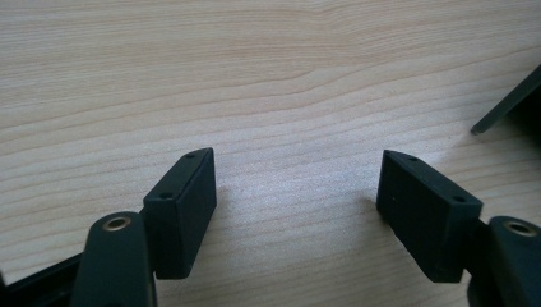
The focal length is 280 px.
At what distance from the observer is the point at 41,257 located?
9.8 centimetres

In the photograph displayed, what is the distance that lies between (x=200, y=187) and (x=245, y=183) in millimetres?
33

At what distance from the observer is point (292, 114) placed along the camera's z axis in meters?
0.129

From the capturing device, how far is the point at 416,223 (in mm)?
72

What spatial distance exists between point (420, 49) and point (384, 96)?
0.143 ft

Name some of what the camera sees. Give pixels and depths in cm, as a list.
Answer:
- basket (504, 106): 10.5 cm

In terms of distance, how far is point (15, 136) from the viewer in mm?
123

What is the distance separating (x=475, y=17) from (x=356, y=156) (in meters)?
0.129

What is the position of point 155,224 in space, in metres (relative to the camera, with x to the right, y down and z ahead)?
(-0.028, 0.017, 0.067)

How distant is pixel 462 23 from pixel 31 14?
0.840 ft

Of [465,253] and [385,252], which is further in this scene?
[385,252]

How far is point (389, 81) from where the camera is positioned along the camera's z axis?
0.458ft

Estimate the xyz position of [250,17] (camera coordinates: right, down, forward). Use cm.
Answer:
(-1.2, -8.1, 16.4)

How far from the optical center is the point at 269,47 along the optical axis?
0.151 meters

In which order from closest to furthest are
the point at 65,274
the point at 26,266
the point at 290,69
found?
the point at 65,274 → the point at 26,266 → the point at 290,69

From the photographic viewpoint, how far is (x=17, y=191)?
110 millimetres

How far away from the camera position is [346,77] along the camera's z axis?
5.54 inches

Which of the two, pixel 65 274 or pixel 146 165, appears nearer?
pixel 65 274
